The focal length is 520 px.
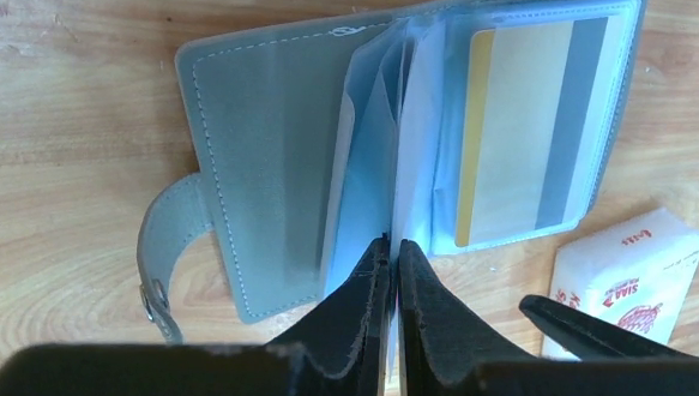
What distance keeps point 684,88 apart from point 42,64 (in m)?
0.232

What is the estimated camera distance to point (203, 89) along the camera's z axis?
0.472 ft

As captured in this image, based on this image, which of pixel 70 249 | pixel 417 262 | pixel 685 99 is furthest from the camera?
pixel 685 99

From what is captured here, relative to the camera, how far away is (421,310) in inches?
3.56

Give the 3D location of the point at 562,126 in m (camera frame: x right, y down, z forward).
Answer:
(0.076, -0.025, 0.178)

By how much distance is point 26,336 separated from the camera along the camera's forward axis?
0.173 meters

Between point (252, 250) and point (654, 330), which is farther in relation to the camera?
point (654, 330)

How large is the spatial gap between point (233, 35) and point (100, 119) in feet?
0.136

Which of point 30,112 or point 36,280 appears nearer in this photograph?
point 30,112

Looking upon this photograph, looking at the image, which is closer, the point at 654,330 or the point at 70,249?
the point at 70,249

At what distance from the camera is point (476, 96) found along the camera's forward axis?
0.529ft

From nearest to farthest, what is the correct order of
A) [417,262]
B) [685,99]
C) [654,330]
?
[417,262]
[685,99]
[654,330]

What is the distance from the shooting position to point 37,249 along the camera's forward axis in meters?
0.157

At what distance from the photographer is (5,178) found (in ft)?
0.469

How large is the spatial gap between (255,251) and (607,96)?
0.134m

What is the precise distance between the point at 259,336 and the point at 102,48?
0.122 m

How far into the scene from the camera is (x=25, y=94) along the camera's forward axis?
0.133 meters

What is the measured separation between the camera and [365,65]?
0.148 m

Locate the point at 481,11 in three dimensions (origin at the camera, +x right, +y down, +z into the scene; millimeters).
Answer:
(39, -56, 150)

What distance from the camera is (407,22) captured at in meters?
0.150

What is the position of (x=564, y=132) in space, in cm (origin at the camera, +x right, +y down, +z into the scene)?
(7.7, -2.4, 17.9)

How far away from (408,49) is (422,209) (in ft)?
0.187

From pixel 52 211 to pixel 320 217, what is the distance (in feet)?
0.255
